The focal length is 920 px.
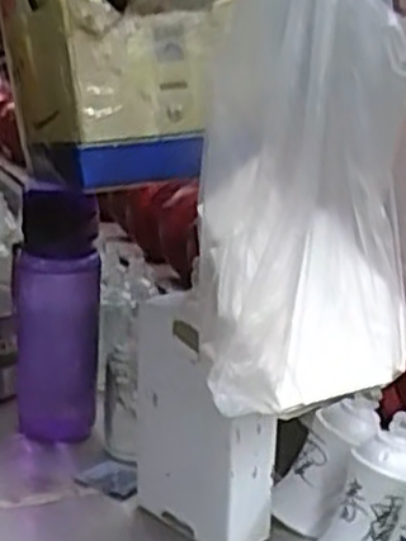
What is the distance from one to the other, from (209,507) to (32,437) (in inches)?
9.19

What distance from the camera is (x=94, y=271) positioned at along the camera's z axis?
786 millimetres

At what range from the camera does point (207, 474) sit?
647 mm

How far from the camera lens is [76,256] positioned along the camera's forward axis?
0.789 metres

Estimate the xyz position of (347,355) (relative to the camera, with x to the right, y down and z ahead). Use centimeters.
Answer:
(8.7, 5.2, 55.4)

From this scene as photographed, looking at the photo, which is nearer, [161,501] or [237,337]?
[237,337]

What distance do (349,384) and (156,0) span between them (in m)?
0.264

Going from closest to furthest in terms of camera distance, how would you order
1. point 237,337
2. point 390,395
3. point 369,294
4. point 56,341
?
point 237,337 < point 369,294 < point 390,395 < point 56,341

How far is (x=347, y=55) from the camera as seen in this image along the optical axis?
0.521 m

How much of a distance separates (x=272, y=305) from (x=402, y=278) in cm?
12.8

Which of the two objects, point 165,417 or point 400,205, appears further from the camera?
point 165,417

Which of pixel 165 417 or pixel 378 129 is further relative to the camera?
pixel 165 417

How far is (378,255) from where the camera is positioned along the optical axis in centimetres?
56.8

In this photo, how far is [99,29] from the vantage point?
0.582 meters

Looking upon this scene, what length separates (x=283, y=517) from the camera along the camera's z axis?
67.7 cm

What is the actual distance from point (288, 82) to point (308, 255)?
9.7cm

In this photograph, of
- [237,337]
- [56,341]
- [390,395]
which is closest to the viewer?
[237,337]

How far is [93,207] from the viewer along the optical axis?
2.591 ft

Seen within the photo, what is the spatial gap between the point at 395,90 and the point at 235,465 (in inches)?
10.68

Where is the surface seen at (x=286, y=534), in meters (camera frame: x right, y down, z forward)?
(0.062, 0.198, 0.677)

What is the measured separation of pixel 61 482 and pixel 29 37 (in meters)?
0.356

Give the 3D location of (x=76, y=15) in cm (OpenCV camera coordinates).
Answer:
(-7.6, -15.3, 56.5)

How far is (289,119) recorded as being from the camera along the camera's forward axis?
1.713ft
